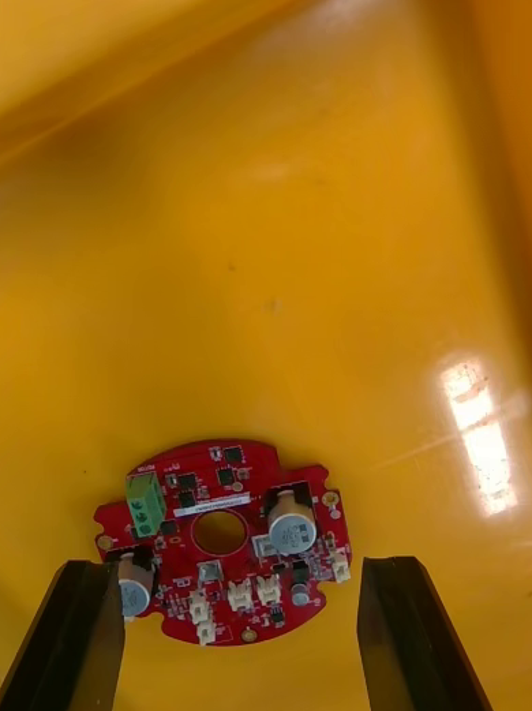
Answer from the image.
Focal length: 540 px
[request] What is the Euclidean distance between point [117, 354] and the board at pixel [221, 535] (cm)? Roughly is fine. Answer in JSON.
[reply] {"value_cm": 8}
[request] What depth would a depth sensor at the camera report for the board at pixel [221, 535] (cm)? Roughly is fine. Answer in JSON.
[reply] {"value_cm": 20}
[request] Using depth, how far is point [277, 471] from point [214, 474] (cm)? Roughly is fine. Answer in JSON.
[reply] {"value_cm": 2}
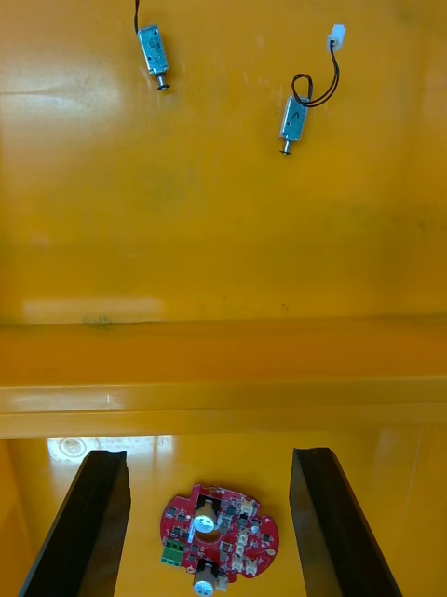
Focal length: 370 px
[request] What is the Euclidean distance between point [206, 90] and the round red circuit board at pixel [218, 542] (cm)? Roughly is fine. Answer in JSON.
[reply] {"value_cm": 31}
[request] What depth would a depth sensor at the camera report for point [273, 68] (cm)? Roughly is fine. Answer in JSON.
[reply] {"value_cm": 19}
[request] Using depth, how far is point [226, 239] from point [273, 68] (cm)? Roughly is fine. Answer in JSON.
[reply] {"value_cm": 9}
